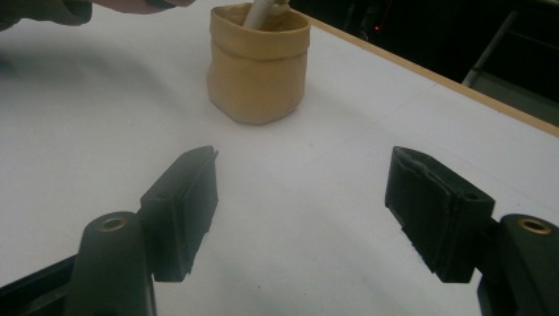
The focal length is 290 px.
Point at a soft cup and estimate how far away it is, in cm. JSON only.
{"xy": [257, 62], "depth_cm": 20.2}
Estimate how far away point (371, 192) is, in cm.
20.4
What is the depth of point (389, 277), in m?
0.16
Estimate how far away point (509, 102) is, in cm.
135.3
